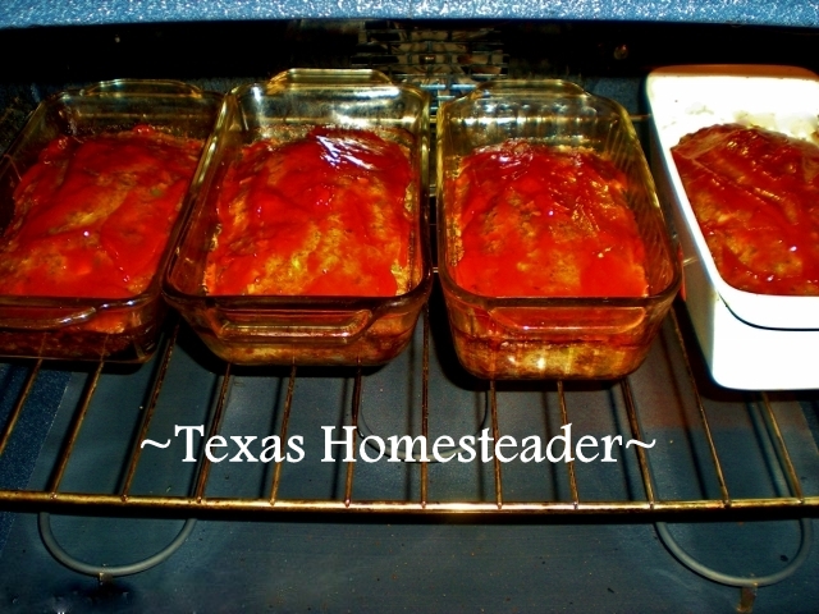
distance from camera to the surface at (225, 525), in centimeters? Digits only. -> 69.3
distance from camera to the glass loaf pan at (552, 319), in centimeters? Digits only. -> 55.4
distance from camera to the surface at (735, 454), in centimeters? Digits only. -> 70.6
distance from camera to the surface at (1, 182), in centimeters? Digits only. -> 67.7
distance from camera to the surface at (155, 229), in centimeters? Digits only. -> 65.4
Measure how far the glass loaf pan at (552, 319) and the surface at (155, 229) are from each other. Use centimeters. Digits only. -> 27.0
